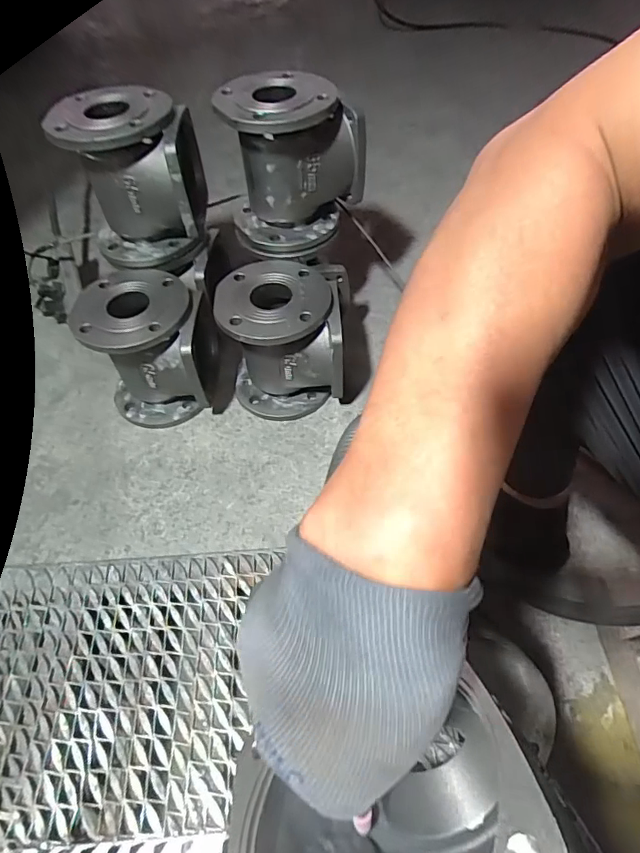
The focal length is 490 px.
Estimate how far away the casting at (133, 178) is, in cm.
74.7
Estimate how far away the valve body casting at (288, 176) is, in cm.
74.6
